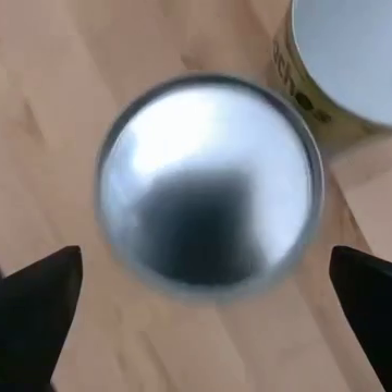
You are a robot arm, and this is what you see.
### width of the silver-topped can at 208,180 in centimetres? Format: JSON
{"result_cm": 6.4}

### How far is the silver-topped can at 208,180 from me, looking through this camera in centimetres? Format: JSON
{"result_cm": 9.9}

